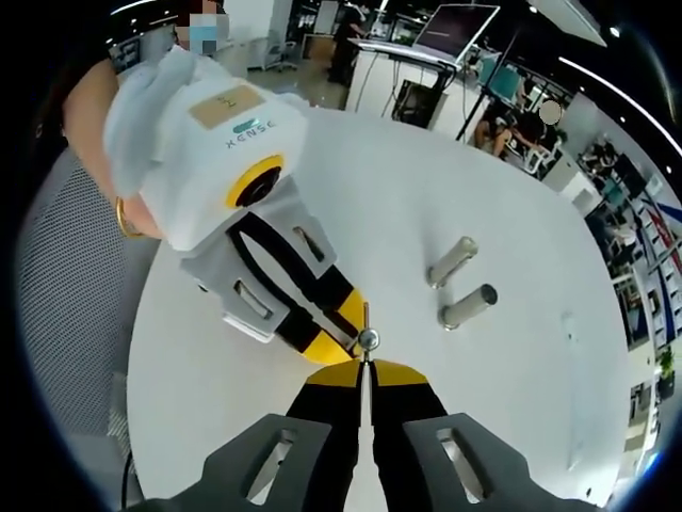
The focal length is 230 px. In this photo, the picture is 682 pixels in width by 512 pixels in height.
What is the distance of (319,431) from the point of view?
0.051 meters

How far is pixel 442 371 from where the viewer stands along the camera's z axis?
179mm

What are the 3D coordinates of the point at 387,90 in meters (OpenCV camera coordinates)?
(0.269, -1.392, 1.455)

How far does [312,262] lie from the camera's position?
0.444 ft

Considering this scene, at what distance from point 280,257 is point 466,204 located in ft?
0.979

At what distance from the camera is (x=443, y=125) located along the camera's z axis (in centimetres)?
163.2

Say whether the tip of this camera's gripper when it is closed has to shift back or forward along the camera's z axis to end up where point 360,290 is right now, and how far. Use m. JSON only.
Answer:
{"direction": "forward", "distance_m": 0.080}

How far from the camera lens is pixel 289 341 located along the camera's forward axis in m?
0.119

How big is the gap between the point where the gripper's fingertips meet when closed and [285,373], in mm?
70

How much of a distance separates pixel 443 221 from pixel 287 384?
0.261 meters

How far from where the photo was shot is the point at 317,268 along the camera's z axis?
0.136m

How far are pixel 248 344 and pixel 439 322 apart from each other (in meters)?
0.174

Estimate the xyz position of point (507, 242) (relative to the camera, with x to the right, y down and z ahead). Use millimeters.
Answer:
(240, -27, 295)

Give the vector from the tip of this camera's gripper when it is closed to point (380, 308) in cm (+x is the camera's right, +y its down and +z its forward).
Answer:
(2.0, -1.8, 7.5)

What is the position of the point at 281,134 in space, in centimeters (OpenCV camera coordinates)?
(-2.3, -4.0, 6.1)

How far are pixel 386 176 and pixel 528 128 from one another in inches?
91.99

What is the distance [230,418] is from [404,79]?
2.048m

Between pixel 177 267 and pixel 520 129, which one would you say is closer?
pixel 177 267

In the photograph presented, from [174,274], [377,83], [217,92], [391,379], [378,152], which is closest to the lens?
[217,92]

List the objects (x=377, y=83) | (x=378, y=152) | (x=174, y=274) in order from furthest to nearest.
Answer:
1. (x=377, y=83)
2. (x=378, y=152)
3. (x=174, y=274)

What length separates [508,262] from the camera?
0.893 ft

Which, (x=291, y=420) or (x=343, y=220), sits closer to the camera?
(x=291, y=420)

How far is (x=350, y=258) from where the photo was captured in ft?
0.723

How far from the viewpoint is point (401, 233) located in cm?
25.2

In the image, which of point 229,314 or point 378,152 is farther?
point 378,152

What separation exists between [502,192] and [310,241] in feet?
1.409

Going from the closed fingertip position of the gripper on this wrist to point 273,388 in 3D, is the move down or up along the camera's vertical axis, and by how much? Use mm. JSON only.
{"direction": "down", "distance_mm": 37}
